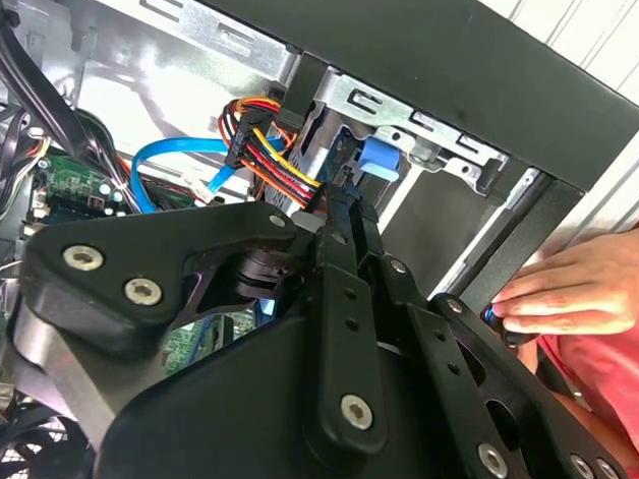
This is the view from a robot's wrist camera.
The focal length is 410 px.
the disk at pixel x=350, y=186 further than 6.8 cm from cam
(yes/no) yes
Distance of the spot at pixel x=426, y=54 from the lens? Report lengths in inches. Close to 5.1 in.
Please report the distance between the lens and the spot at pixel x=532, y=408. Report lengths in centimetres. Around 9.1 cm.
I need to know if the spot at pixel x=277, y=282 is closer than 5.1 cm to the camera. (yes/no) no
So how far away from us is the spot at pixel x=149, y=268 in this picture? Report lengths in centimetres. Its depth is about 7.5 cm.
